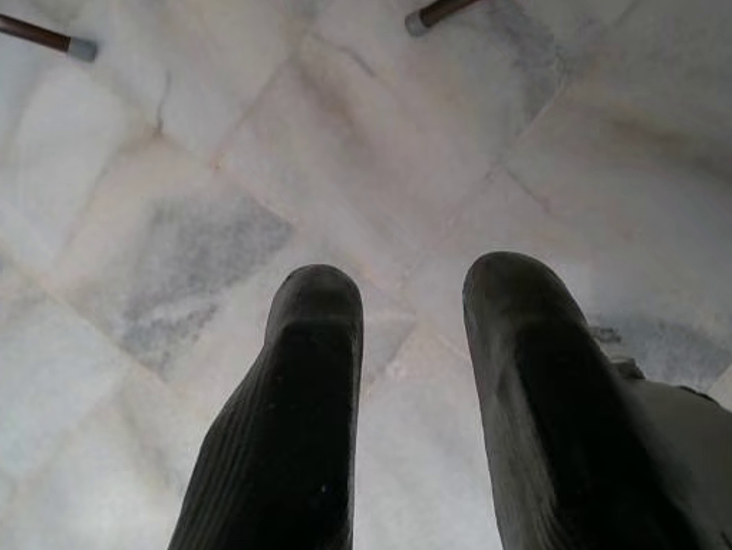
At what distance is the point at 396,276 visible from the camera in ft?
2.208

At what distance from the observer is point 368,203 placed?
0.681 meters

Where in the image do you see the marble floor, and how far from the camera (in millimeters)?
[125, 250], 742 millimeters

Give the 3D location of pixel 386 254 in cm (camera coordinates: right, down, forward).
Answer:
(2.3, -2.2, 67.5)

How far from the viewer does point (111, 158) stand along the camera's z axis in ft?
2.462

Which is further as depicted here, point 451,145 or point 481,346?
point 451,145

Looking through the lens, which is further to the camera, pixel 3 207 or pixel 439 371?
pixel 3 207

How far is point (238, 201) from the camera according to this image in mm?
712

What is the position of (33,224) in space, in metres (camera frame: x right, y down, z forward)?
(-0.425, -0.064, 0.771)

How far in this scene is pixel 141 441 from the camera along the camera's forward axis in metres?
0.736

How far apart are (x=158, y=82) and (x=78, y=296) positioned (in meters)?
0.285

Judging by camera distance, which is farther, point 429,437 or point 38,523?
point 38,523

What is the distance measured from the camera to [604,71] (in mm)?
639

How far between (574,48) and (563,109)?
2.71 inches

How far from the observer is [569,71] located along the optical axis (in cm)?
64.5

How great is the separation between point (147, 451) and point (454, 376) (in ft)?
1.261

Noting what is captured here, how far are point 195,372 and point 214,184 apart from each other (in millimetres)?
226

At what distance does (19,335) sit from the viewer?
77.2 cm
